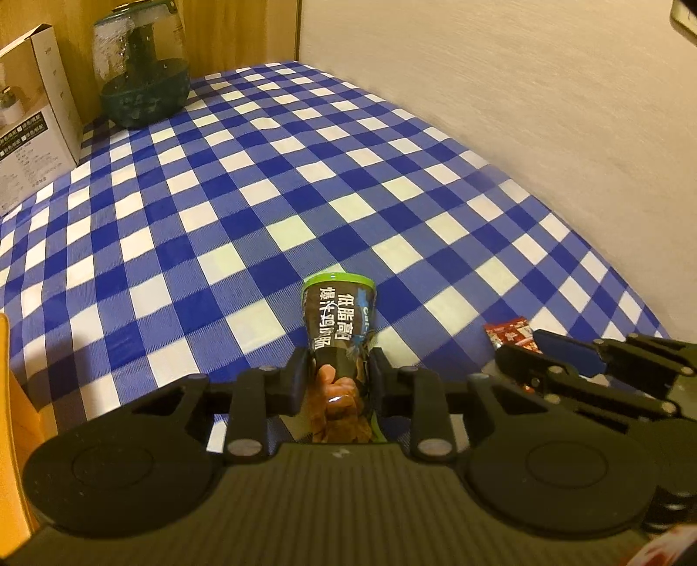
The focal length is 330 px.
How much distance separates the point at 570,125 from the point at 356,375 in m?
0.293

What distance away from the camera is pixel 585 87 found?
0.190 m

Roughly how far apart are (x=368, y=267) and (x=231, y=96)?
0.340 metres

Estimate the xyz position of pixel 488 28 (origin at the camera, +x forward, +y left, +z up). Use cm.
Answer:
(23.4, -15.4, 25.2)

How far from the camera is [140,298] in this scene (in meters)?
0.189

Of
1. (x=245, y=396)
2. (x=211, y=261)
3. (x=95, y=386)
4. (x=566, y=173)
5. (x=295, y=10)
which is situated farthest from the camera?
(x=295, y=10)

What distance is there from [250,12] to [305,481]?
58.8cm

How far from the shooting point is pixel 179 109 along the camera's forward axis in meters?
0.351

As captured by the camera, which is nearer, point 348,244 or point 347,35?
point 348,244

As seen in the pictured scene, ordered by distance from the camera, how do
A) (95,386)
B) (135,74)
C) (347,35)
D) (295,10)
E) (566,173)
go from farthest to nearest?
1. (295,10)
2. (347,35)
3. (135,74)
4. (566,173)
5. (95,386)

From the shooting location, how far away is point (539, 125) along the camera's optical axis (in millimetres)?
252

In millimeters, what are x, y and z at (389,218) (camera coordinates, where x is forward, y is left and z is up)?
(250, -40, 45)

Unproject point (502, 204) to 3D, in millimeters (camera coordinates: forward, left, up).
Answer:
(277, -156, 67)

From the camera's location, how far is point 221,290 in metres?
0.199

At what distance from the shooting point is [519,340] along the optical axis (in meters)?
0.172

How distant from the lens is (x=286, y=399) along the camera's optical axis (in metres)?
0.094

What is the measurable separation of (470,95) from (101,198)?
0.401 metres

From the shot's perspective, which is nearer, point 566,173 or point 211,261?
point 211,261

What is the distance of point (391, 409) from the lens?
96 millimetres

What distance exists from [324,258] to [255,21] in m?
0.466

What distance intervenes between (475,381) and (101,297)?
0.761ft

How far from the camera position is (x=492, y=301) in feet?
0.685

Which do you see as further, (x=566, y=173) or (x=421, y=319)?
(x=566, y=173)
